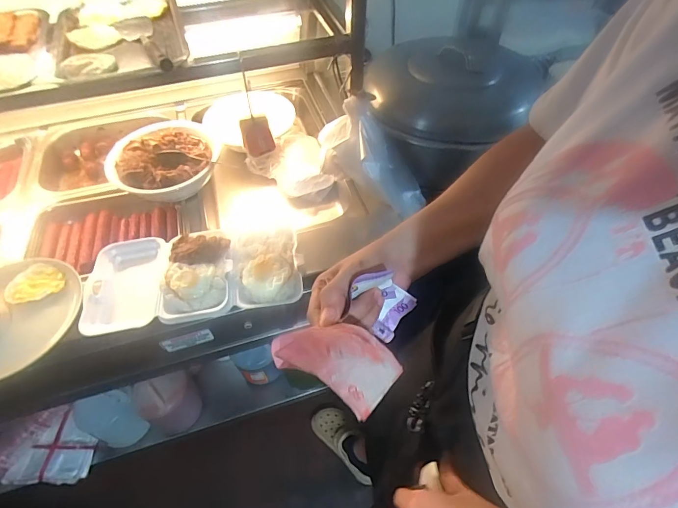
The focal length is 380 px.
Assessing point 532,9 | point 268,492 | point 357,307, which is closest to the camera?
point 357,307

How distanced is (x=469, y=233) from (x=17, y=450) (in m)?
1.305

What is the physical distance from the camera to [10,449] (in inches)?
40.27

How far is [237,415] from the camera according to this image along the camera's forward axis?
1166mm

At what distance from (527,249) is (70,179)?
0.988m

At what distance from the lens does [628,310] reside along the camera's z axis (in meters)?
0.178

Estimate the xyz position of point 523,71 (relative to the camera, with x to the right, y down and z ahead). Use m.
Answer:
(0.497, -0.492, 1.037)

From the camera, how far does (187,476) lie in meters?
1.137

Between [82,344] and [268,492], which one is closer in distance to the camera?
[82,344]

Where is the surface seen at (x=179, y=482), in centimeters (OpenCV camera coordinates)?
(-46.8, 67.1, 112.5)

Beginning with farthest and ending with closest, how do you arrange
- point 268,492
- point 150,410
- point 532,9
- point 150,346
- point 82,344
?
1. point 268,492
2. point 150,410
3. point 532,9
4. point 150,346
5. point 82,344

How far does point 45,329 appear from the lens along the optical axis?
0.623 metres

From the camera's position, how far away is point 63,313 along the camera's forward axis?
2.075 feet

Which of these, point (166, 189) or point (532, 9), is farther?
point (532, 9)

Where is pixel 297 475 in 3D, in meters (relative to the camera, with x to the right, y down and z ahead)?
(-0.130, 0.688, 1.192)

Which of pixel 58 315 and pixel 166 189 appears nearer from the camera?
pixel 58 315

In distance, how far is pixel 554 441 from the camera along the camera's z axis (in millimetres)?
179

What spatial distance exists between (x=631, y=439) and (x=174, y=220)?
2.636 ft

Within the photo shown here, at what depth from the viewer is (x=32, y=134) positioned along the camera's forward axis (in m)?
0.938

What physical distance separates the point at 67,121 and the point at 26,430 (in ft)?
2.699

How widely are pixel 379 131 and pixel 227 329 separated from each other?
487 millimetres

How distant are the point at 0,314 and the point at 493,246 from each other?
2.359 ft

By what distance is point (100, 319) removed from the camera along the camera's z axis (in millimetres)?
605
